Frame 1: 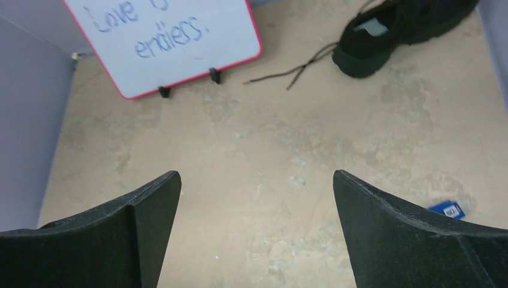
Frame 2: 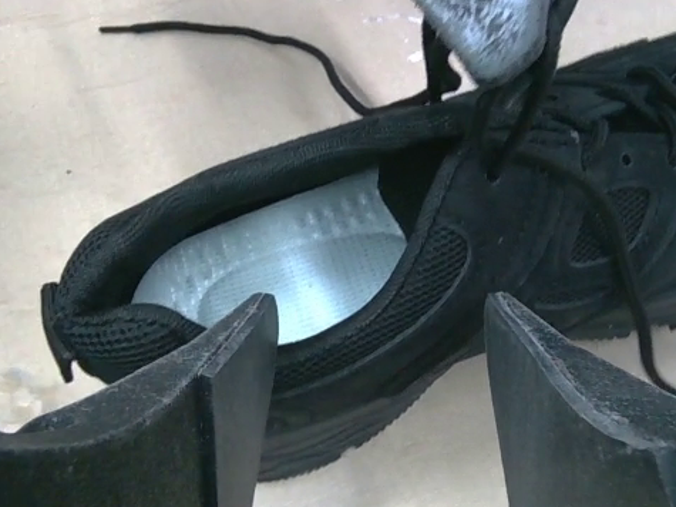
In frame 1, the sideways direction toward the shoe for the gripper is right.
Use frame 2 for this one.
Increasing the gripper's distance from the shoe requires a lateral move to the left.
